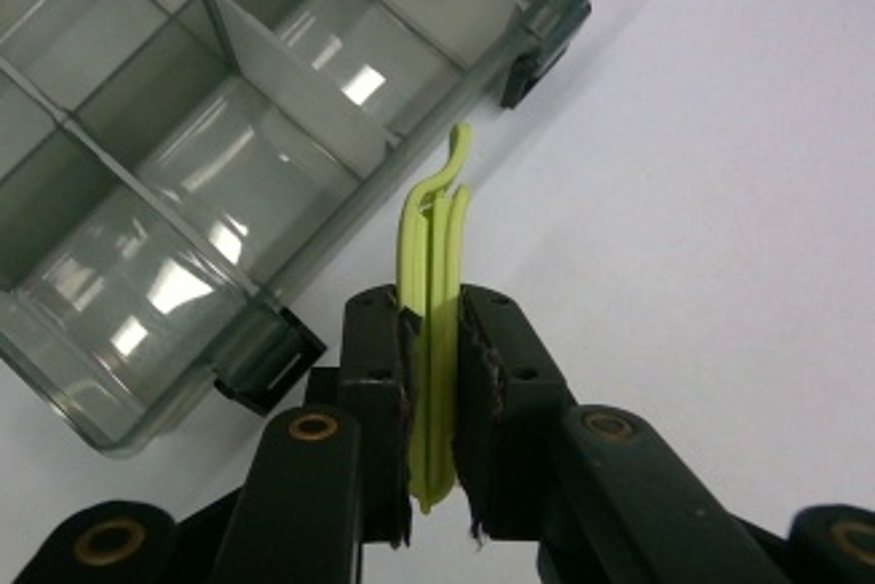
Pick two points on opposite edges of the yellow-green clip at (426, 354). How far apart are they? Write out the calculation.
Actual size: about 5.1 cm
Endpoints: (418, 499), (437, 172)
Size in pixels = sqrt((437 - 418)^2 + (499 - 172)^2) = 328 px
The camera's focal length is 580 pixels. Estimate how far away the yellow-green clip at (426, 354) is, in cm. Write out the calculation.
Depth = focal length * actual size / size in pixels = 580 * 5.1 / 328 = 9.0 cm
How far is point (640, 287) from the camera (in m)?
0.177
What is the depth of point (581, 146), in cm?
18.1
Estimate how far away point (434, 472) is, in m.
0.091
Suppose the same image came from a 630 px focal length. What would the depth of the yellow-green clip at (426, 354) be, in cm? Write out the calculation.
Depth = focal length * actual size / size in pixels = 630 * 5.1 / 328 = 9.8 cm
